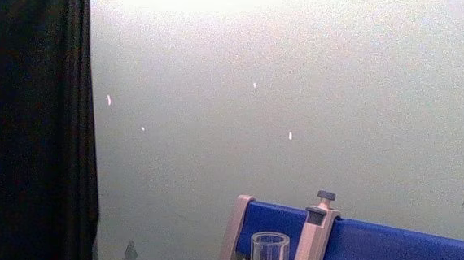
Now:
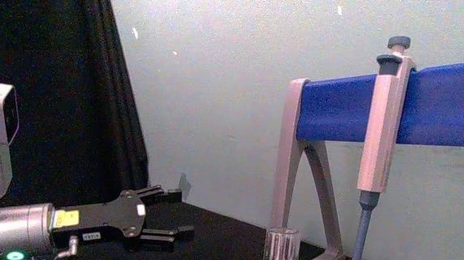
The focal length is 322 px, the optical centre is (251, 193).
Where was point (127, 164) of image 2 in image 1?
[76, 222]
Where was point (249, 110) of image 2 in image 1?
[203, 198]
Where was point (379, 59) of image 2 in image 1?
[308, 210]
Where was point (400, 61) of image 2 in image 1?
[324, 213]
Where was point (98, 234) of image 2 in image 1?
out of view
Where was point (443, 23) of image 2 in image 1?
[370, 169]
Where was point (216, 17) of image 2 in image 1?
[185, 109]
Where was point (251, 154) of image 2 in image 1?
[199, 239]
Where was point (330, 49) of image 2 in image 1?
[280, 164]
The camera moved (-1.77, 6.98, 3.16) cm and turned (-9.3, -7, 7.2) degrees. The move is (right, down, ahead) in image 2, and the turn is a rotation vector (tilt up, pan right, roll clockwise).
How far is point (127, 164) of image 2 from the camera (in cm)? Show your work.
Same point in image 1: (76, 222)
Lens distortion: small
Corrected for the turn = (76, 222) rotated by (9.3, 7, -7.2) degrees = (126, 188)
Parallax in y = 188 - 164 = 24 px
Pixels from centre = 188 - 193 = -5 px
Depth = (focal length * move down - pixels from centre * move ahead) / parallax = (322 * 6.98 - (-5) * 3.16) / 24 = (2247.56 - (-15.8)) / 24 = 2263.36 / 24 = 94.3 cm
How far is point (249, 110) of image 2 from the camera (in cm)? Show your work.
Same point in image 1: (203, 198)
Lens distortion: small
Corrected for the turn = (203, 198) rotated by (9.3, 7, -7.2) degrees = (240, 149)
Parallax in y = 149 - 110 = 39 px
Pixels from centre = 149 - 193 = -44 px
Depth = (focal length * move down - pixels from centre * move ahead) / parallax = (322 * 6.98 - (-44) * 3.16) / 39 = (2247.56 - (-139.04)) / 39 = 2386.6 / 39 = 61.2 cm
